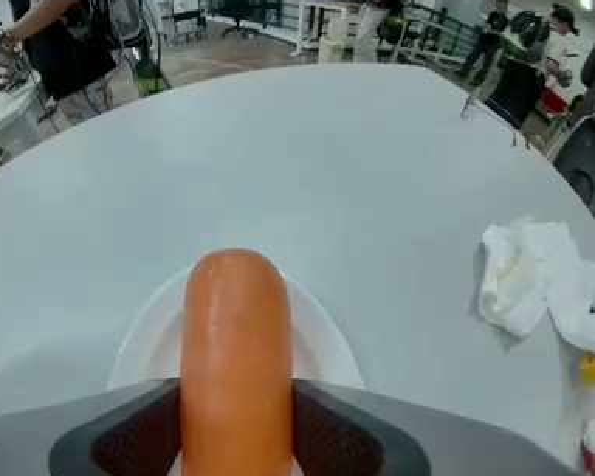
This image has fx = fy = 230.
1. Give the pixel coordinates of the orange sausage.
(234, 403)
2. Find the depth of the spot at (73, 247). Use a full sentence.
In camera coordinates, the spot at (73, 247) has a depth of 0.131m.
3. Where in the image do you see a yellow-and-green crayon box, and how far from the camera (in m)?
There isn't a yellow-and-green crayon box in this view.
